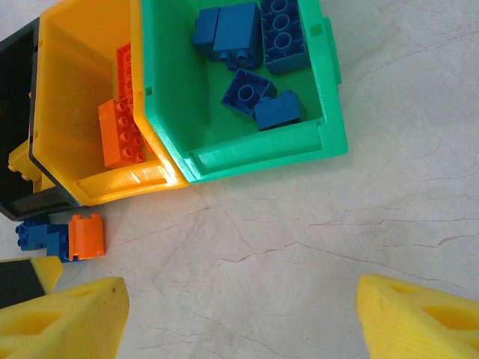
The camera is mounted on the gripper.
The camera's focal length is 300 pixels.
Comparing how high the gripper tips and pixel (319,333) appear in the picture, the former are higher.
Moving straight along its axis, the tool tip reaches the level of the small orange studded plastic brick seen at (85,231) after 16.6 centimetres.
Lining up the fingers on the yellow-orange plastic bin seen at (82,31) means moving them 15.3 centimetres to the left and 7.7 centimetres up.
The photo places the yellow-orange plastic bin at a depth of 28.5 centimetres.
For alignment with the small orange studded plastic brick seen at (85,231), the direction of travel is left.
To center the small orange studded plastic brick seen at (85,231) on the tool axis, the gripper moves 14.9 centimetres to the left and 9.9 centimetres down.
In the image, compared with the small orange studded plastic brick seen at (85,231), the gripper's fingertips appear lower.
